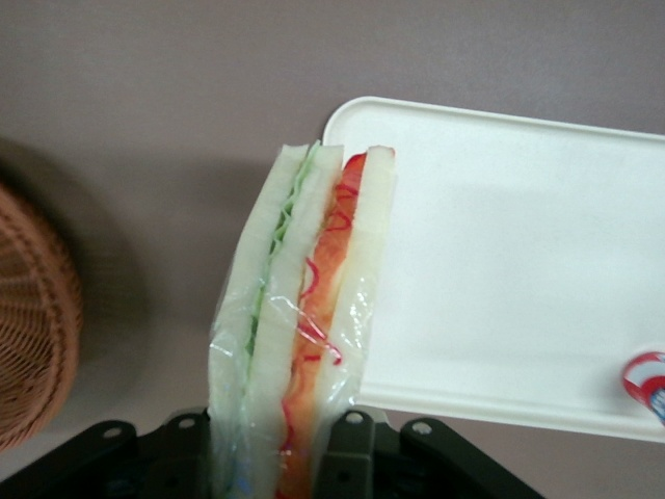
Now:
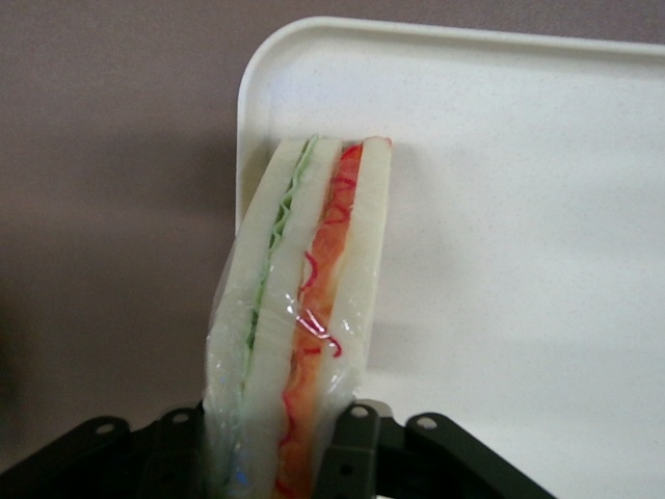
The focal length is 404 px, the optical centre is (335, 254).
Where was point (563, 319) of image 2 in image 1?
[499, 260]
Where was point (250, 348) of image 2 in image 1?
moved
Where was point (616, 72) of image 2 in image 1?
[522, 127]
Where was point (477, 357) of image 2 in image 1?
[452, 283]
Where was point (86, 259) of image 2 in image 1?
[215, 226]
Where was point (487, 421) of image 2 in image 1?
[457, 324]
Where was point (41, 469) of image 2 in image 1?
on the gripper
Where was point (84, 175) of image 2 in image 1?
[221, 174]
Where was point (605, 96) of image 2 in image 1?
[517, 139]
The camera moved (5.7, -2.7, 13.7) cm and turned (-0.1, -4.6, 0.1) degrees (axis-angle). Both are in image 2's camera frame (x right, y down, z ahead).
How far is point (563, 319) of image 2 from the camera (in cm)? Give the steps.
Match in image 1: (499, 260)
Lens distortion: small
With the camera's turn undone = (499, 260) rotated by (0.1, 4.6, -0.1) degrees = (538, 259)
Shift in y = 259 − 319 = -60 px
Pixels from centre = 259 − 254 = 5 px
Depth = (focal length × move down − pixels from centre × move ahead) ÷ shift = (404 × (-2.7) − 5 × 13.7) ÷ (-60) = (-1090.8 − 68.5) ÷ (-60) = -1159.3 ÷ (-60) = 19.3 cm
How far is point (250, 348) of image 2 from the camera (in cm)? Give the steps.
Match in image 1: it moved, so can't triangulate
Depth ≈ 11.6 cm
